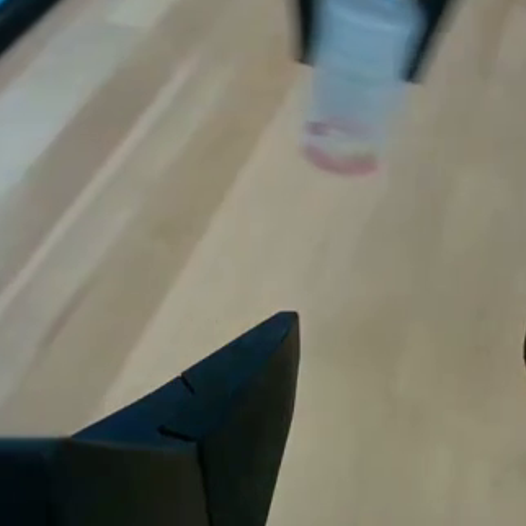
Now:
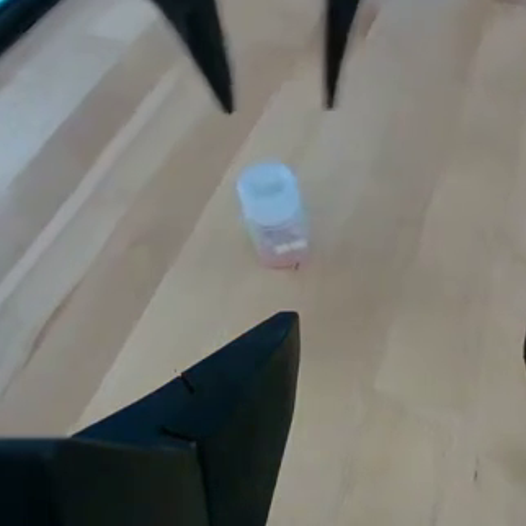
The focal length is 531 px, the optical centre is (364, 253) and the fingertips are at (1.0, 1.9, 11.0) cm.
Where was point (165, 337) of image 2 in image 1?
[181, 333]
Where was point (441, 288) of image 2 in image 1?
[457, 292]
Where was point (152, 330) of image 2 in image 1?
[168, 325]
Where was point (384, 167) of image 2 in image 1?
[403, 167]
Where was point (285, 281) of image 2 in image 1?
[298, 281]
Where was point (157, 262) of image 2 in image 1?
[175, 256]
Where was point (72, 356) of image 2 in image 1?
[88, 350]
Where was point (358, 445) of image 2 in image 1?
[368, 446]
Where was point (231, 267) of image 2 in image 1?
[249, 263]
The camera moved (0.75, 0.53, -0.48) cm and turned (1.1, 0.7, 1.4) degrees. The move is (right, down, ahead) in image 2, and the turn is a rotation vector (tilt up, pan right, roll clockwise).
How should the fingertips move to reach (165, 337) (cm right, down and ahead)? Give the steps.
Same point in image 1: (181, 333)
Lens distortion: small
Without the rotation = (181, 333) rotated by (-1.1, -0.7, -1.4) degrees = (175, 348)
Disparity in y = 348 - 337 = 11 px
Pixels from centre = 348 - 253 = 95 px
Depth = (focal length * move down - pixels from centre * move ahead) / disparity = (531 * 0.53 - 95 * (-0.48)) / 11 = (281.43 - (-45.6)) / 11 = 327.03 / 11 = 29.7 cm
Right of the camera = (x - centre x) * depth / focal length = (165 - 364) * 29.7 / 531 = -11.1 cm
Down from the camera = (y - centre y) * depth / focal length = (337 - 253) * 29.7 / 531 = 4.7 cm
From the fingertips = (right, down, depth) - fingertips = (-11.1, 4.7, 29.7) - (1.0, 1.9, 11.0) = (-12.1, 2.8, 18.7) cm
Between the fingers? no
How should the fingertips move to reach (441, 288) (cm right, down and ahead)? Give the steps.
Same point in image 1: (457, 292)
Lens distortion: small, but the shift is too small to rely on once the turn is undone
Estimated depth: about 31.4 cm
Right of the camera = (x - centre x) * depth / focal length = (441 - 364) * 31.4 / 531 = 4.6 cm
Down from the camera = (y - centre y) * depth / focal length = (288 - 253) * 31.4 / 531 = 2.1 cm
From the fingertips = (right, down, depth) - fingertips = (4.6, 2.1, 31.4) - (1.0, 1.9, 11.0) = (3.6, 0.2, 20.4) cm
Between the fingers? no
